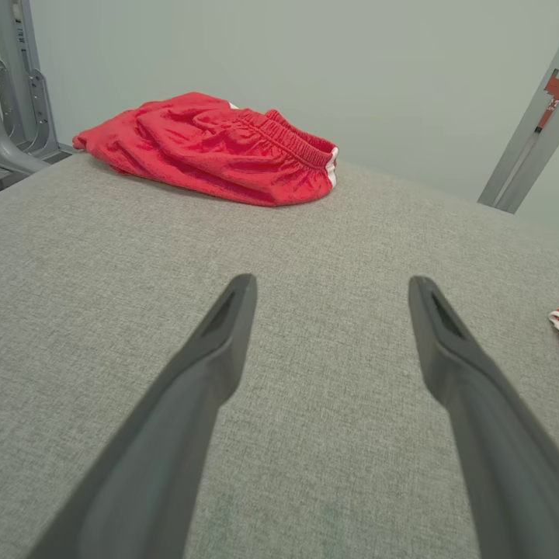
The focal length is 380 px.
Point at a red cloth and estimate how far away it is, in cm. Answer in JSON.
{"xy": [218, 150], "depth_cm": 33.1}
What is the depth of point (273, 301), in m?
0.246
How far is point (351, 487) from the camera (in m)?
0.176
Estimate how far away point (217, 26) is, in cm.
67.6
